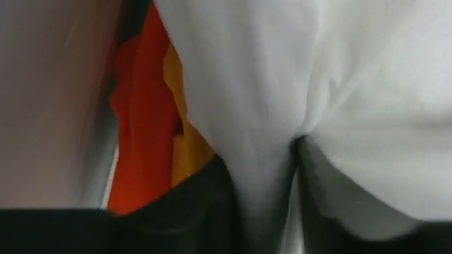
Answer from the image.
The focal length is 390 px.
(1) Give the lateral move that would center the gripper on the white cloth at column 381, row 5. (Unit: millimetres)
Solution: That's 43 millimetres to the right.
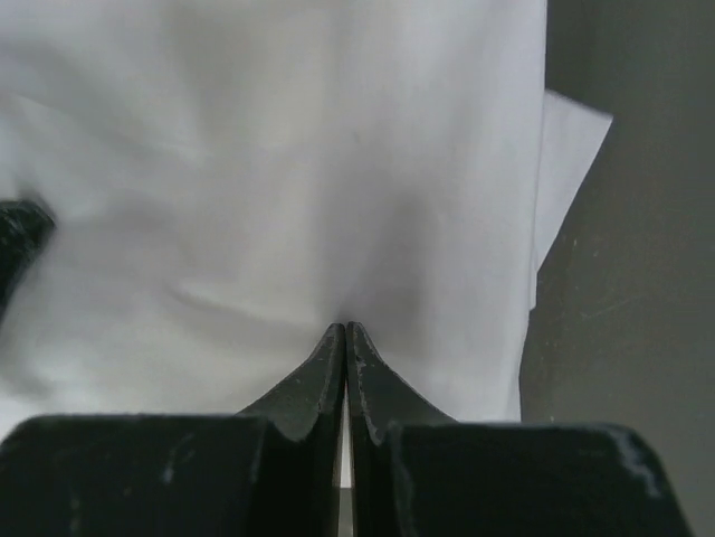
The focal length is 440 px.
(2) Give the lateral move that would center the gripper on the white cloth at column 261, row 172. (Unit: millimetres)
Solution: That's 27 millimetres to the left.
